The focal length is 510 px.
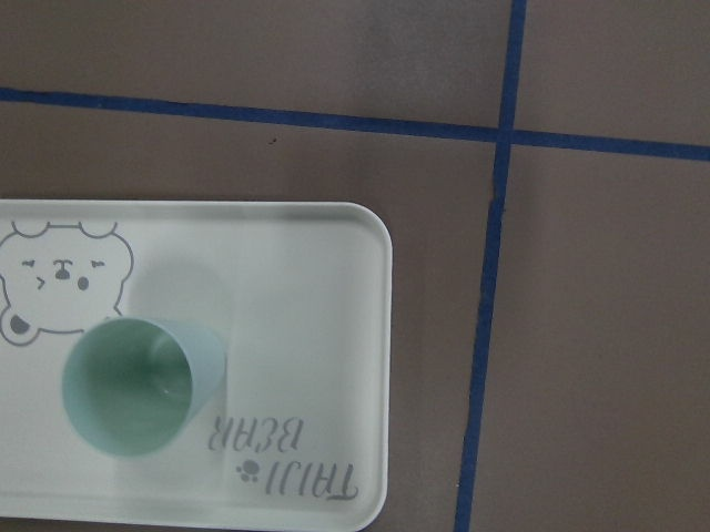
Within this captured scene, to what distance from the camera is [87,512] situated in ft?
1.161

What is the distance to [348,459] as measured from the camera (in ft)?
1.139

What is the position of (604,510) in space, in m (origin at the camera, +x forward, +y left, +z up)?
(0.339, -0.164, -0.163)

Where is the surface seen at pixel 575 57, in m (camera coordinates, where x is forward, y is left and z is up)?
(0.349, -0.149, 0.142)

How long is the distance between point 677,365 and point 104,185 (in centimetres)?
41.1

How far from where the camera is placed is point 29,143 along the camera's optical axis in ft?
1.211

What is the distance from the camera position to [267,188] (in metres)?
0.358

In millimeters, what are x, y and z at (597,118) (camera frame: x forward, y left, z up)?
(347, -163, 99)

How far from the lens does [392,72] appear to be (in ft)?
1.168

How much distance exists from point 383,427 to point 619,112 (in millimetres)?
266

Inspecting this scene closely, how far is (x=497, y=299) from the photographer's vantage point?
1.136 ft

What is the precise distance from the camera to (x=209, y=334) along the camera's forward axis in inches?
13.95

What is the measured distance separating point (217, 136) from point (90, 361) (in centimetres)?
17.0

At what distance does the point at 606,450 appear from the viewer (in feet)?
1.115

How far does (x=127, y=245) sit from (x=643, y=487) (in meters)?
0.387

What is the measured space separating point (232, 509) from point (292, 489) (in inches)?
1.71

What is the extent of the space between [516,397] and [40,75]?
40.6 centimetres

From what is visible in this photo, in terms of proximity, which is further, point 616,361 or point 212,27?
point 212,27

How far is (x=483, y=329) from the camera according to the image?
13.63 inches
